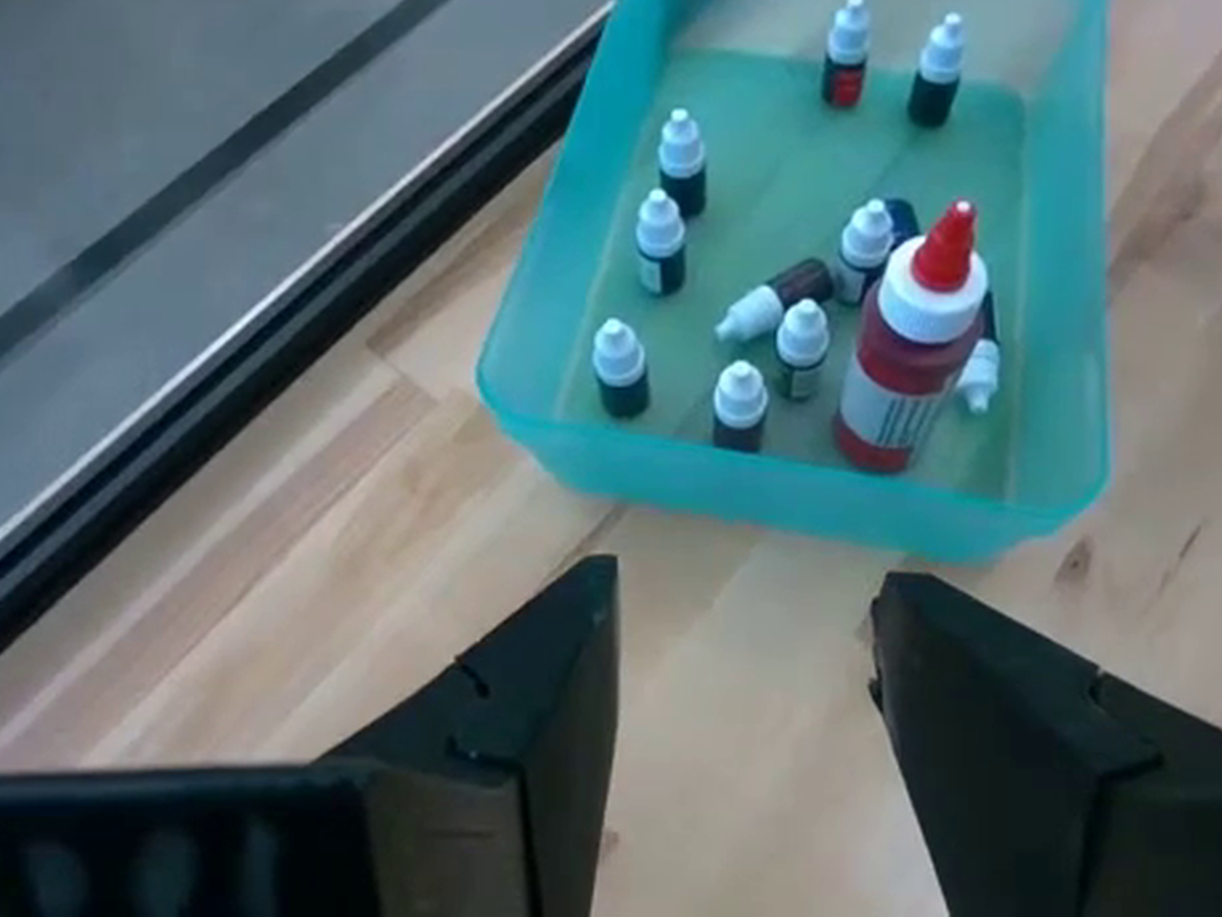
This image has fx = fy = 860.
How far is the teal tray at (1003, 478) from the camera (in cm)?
28.0
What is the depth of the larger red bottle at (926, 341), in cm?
24.5
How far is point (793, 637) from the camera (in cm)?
28.8
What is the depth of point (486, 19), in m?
1.69
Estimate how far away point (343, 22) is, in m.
1.71
